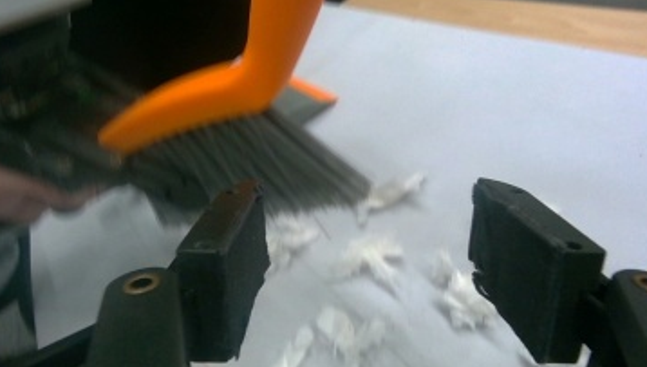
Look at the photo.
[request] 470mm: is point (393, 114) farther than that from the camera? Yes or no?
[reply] No.
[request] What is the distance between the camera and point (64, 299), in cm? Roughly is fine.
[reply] 34cm.
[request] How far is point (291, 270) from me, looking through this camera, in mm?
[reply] 280mm.
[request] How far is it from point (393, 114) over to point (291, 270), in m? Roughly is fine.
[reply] 0.17m.
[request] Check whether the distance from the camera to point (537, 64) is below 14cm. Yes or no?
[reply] No.
